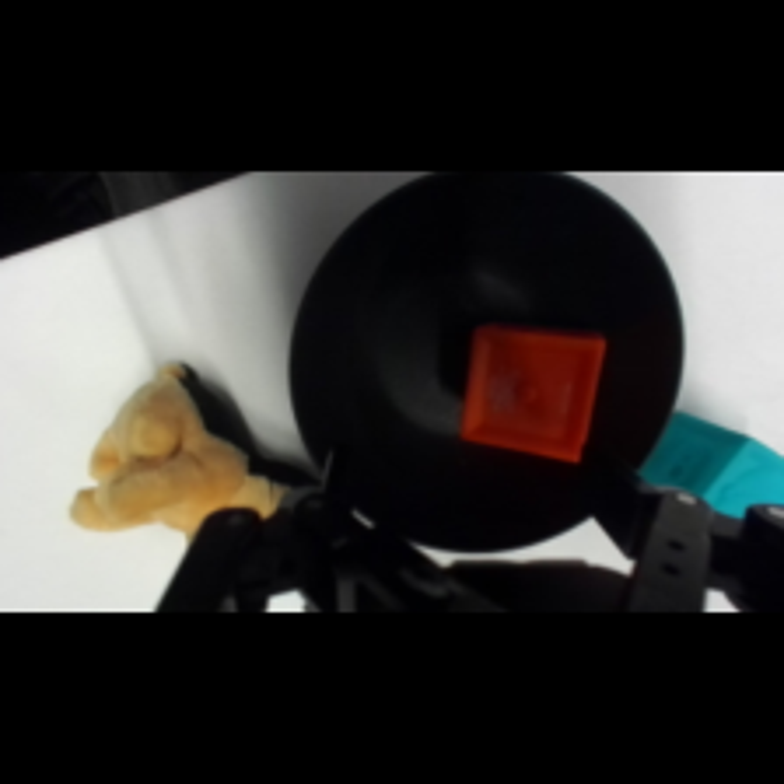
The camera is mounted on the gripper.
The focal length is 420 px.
The estimated depth of the black bowl located at 386,323 from the camera is 9.3 inches.
The physical width of the small bright red-orange cube located at 533,393 comes out to 2.2 inches.
The distance separating the black bowl located at 386,323 and the small bright red-orange cube located at 533,393 is roughly 3.5 inches.
